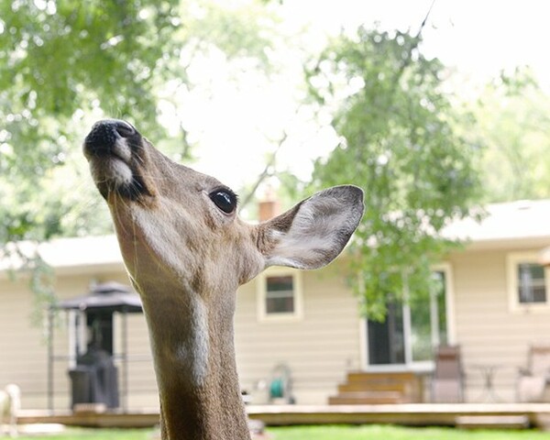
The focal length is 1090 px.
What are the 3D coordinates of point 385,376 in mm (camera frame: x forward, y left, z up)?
(18938, -1927, -2726)

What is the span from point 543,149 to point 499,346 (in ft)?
49.2

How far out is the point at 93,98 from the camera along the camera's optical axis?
996 centimetres

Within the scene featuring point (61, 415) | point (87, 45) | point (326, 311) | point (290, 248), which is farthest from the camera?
point (326, 311)

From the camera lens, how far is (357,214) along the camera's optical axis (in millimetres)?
2752

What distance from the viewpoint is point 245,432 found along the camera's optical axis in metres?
2.38

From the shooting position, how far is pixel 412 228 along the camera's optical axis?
9609 millimetres

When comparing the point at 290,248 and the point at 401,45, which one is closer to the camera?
the point at 290,248

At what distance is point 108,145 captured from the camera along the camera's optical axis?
210 centimetres

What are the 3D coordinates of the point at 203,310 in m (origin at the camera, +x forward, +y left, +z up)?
(2.29, 0.15, -0.19)

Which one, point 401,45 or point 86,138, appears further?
point 401,45

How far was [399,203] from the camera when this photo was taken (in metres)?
9.51

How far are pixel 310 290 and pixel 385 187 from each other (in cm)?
1113

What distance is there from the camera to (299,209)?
2721 mm

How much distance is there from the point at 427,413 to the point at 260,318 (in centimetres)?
644

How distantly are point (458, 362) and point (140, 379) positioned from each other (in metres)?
6.42

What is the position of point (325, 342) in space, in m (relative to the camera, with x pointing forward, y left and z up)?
(19.88, -0.93, -2.24)

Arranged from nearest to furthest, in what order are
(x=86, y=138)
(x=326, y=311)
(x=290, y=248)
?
(x=86, y=138) → (x=290, y=248) → (x=326, y=311)

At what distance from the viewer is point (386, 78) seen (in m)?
8.41

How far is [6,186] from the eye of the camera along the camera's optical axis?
21219mm

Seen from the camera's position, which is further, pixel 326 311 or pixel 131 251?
pixel 326 311

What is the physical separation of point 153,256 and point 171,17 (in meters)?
6.75

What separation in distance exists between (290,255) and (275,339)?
17.6 m
